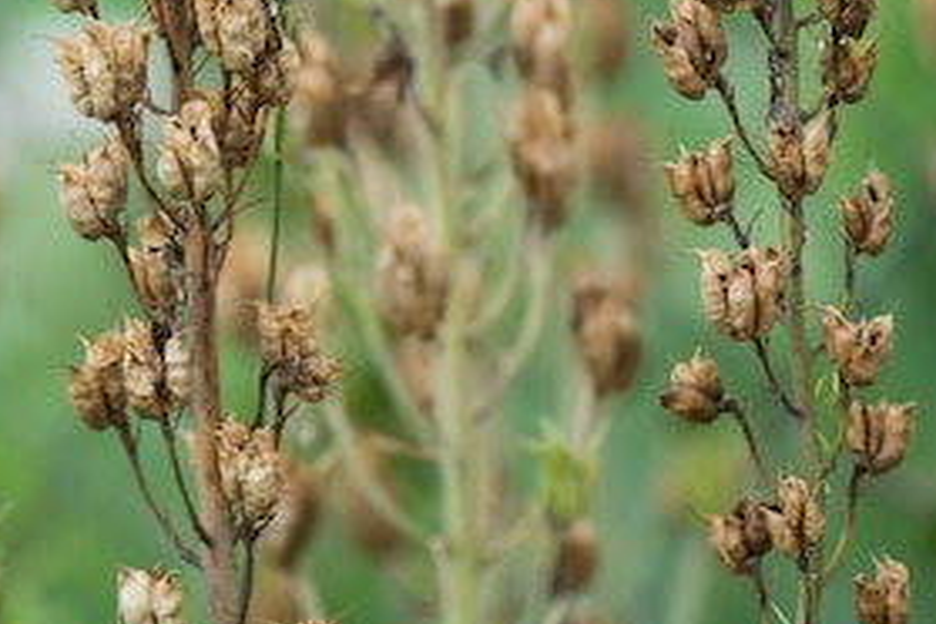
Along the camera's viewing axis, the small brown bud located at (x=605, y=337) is 22 in out.
